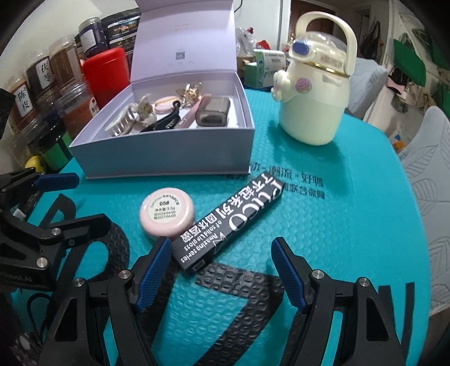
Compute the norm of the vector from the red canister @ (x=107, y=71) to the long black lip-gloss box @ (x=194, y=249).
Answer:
Roughly 13.8 in
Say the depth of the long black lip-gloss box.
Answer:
Roughly 4.7 in
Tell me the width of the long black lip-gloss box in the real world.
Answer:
Roughly 1.0 in
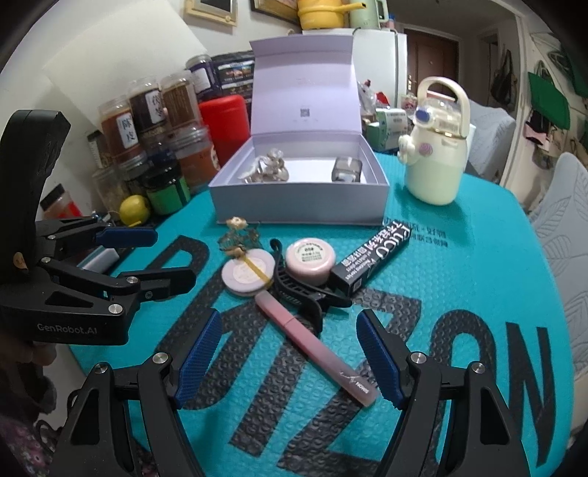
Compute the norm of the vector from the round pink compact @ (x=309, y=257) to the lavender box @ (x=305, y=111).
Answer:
Roughly 13.2 in
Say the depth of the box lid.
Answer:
Roughly 14.8 in
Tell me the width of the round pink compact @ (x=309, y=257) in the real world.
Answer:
Roughly 1.8 in
